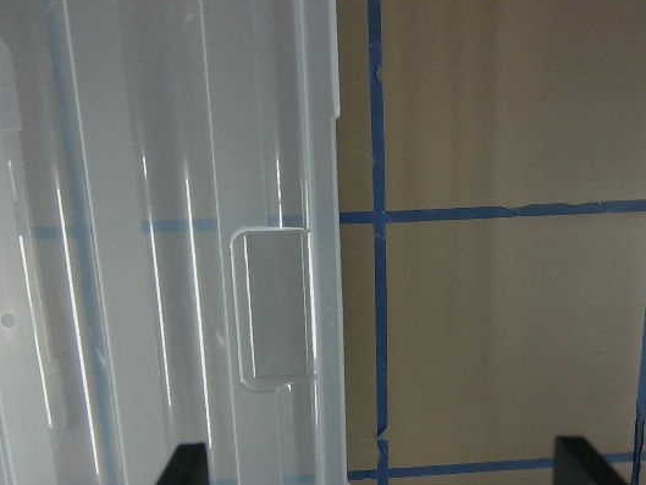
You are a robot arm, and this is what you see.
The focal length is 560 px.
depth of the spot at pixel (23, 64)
about 17.2 inches

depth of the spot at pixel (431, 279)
about 18.9 inches

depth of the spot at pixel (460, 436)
about 20.2 inches

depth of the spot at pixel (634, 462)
about 20.6 inches

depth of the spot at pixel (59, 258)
about 18.5 inches

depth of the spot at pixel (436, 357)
about 19.5 inches

